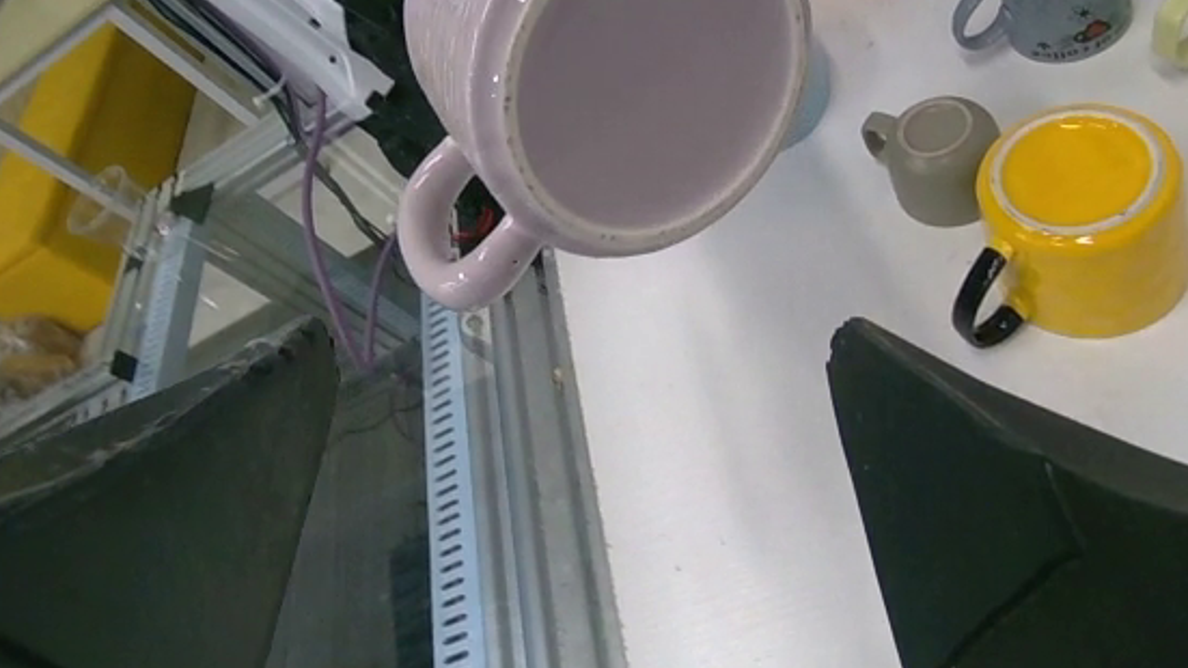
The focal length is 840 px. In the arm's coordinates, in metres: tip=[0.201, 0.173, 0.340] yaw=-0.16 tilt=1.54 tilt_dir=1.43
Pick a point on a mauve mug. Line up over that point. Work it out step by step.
Mauve mug: pixel (604, 16)
Going straight down, the gripper lands at: (956, 652)
Gap right in the picture ~ 0.004 m
Gap up in the picture ~ 0.087 m
Picture right, in the arm's axes = (cos(yaw), sin(yaw)) = (cos(-0.16), sin(-0.16)) = (0.987, -0.159)
Picture up, in the arm's axes = (-sin(yaw), cos(yaw)) = (0.159, 0.987)
Move = gap right * picture right + gap up * picture up = 0.004 * (0.987, -0.159) + 0.087 * (0.159, 0.987) = (0.018, 0.085) m
Target = tip + move = (0.201, 0.173) + (0.018, 0.085) = (0.219, 0.258) m
Distance to move = sqrt(0.018**2 + 0.085**2) = 0.087 m
Lined up to begin with (within 0.02 m)? 0.087 >= 0.02, so no
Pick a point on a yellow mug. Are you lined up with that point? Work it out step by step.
Yellow mug: pixel (1079, 184)
Going straight down, the gripper lands at: (956, 652)
Gap right in the picture ~ 0.112 m
Gap up in the picture ~ 0.168 m
Picture right, in the arm's axes = (cos(yaw), sin(yaw)) = (cos(-0.16), sin(-0.16)) = (0.987, -0.159)
Picture up, in the arm's axes = (-sin(yaw), cos(yaw)) = (0.159, 0.987)
Move = gap right * picture right + gap up * picture up = 0.112 * (0.987, -0.159) + 0.168 * (0.159, 0.987) = (0.137, 0.148) m
Target = tip + move = (0.201, 0.173) + (0.137, 0.148) = (0.338, 0.321) m
Distance to move = sqrt(0.137**2 + 0.148**2) = 0.202 m
Lined up (within 0.02 m)? 0.202 >= 0.02, so no
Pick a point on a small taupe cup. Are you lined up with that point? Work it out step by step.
Small taupe cup: pixel (930, 149)
Going straight down, the gripper lands at: (956, 652)
Gap right in the picture ~ 0.056 m, after correcting for the viewing angle (in raw pixels, the point is left of the landing spot)
Gap up in the picture ~ 0.239 m
Picture right, in the arm's axes = (cos(yaw), sin(yaw)) = (cos(-0.16), sin(-0.16)) = (0.987, -0.159)
Picture up, in the arm's axes = (-sin(yaw), cos(yaw)) = (0.159, 0.987)
Move = gap right * picture right + gap up * picture up = 0.056 * (0.987, -0.159) + 0.239 * (0.159, 0.987) = (0.093, 0.227) m
Target = tip + move = (0.201, 0.173) + (0.093, 0.227) = (0.294, 0.400) m
Distance to move = sqrt(0.093**2 + 0.227**2) = 0.245 m
Lined up (within 0.02 m)? 0.245 >= 0.02, so no
